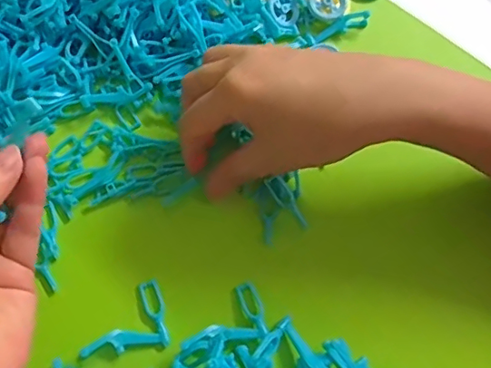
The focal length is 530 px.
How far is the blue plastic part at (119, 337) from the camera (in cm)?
31.2
